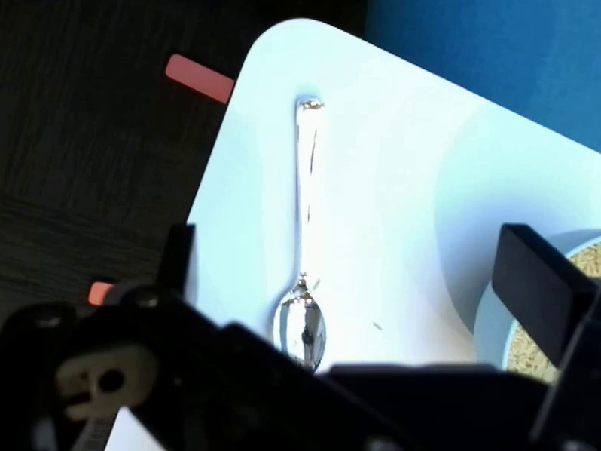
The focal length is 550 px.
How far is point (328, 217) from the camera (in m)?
0.35
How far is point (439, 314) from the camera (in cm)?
37.9
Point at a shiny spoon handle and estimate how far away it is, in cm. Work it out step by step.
Location: (311, 112)
Opposite edges: (310, 97), (310, 274)
Apparent size = 274 - 97 = 177 px
Physical size ≈ 11.2 cm
Depth = focal length × physical size / apparent size = 550 × 11.2 / 177 = 34.8 cm
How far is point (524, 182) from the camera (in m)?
0.38
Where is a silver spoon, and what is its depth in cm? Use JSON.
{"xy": [297, 321], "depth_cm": 35.8}
